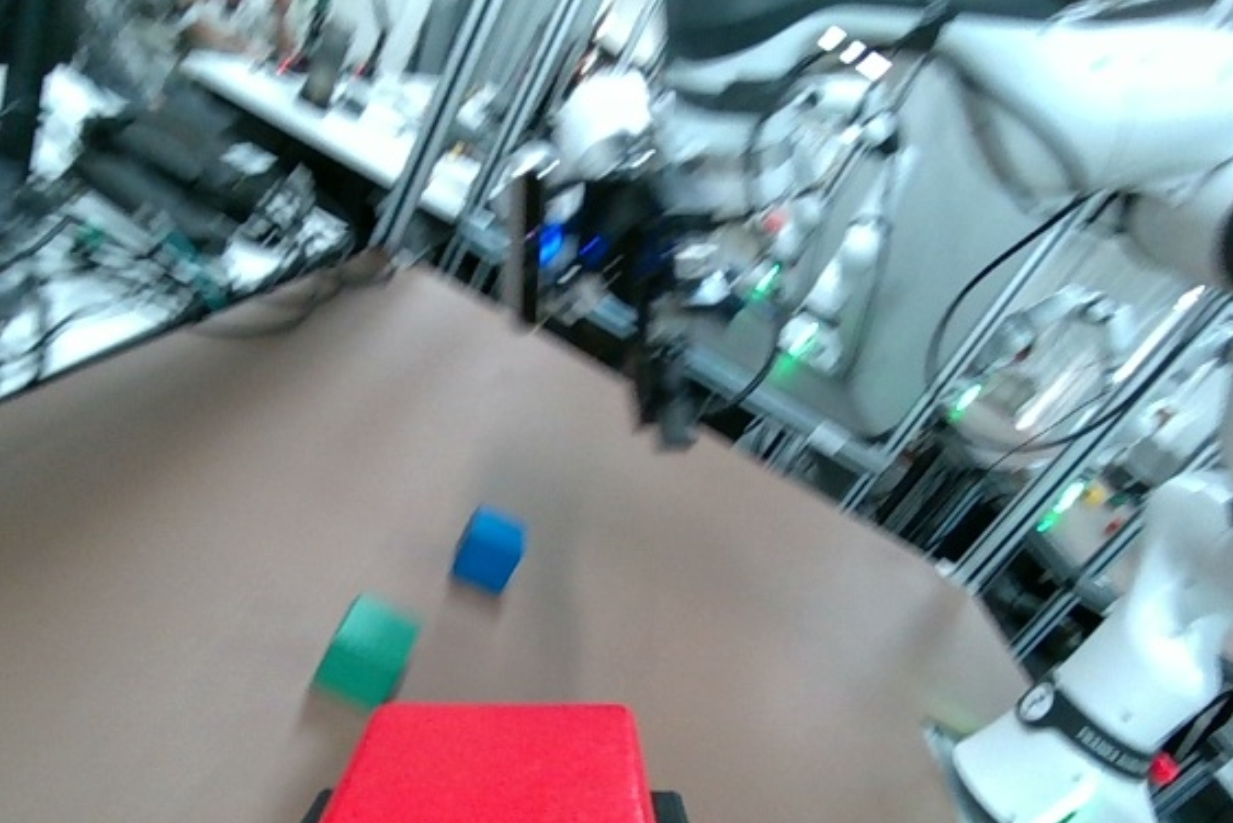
Q1. What does the deep-blue cube measure across, in inches?
A1. 2.1

Q2. What distance is the deep-blue cube from the camera at, in inches?
A2. 29.2

